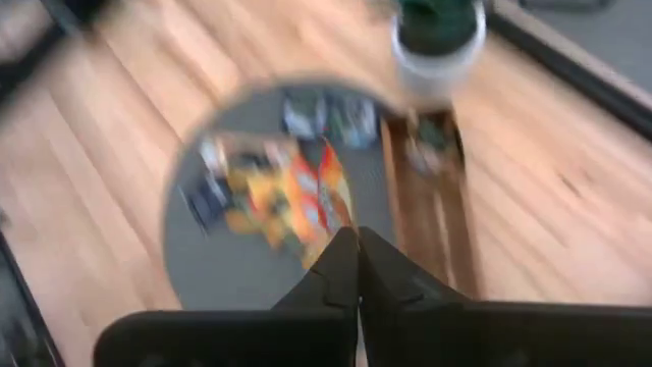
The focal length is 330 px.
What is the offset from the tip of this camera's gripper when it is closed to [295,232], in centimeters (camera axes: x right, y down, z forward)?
(-4.4, 3.9, 29.1)

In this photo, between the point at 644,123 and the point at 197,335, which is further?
the point at 644,123

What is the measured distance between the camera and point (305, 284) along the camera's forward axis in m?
0.067

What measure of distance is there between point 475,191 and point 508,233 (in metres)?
0.057

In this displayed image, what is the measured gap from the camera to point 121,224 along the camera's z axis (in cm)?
48.0

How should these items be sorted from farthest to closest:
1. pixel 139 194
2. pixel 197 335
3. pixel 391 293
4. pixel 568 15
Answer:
pixel 139 194 > pixel 568 15 > pixel 391 293 > pixel 197 335

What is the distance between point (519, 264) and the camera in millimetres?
345

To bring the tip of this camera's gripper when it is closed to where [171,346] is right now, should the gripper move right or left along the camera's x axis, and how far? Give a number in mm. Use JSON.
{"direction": "left", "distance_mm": 27}

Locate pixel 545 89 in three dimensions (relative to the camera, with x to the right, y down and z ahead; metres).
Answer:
(0.253, -0.109, 0.372)

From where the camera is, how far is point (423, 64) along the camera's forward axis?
34.0 cm

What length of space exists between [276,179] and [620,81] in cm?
38.9

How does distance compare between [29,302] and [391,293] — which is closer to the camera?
[391,293]

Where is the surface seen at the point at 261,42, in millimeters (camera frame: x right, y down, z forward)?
(-90, -209, 480)

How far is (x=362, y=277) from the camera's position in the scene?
0.085 meters

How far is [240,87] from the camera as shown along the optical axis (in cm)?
47.4

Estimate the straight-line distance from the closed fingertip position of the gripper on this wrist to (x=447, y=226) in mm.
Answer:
284

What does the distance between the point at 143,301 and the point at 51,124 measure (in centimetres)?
35.6

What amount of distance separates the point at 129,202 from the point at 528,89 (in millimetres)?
549

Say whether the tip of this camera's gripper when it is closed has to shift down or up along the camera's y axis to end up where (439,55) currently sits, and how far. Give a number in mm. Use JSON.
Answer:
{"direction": "up", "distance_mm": 152}

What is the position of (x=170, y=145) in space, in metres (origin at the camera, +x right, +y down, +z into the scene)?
(-0.225, -0.059, 0.485)

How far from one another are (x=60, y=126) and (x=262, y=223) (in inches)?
16.43

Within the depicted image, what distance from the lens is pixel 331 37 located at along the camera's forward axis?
1.486ft

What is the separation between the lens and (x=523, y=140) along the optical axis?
367 mm

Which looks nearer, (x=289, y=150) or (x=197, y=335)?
(x=197, y=335)

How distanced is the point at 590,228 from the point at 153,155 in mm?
557

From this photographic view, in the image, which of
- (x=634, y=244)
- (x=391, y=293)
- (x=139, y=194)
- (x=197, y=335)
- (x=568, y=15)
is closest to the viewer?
(x=197, y=335)

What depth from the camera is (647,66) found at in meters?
0.340
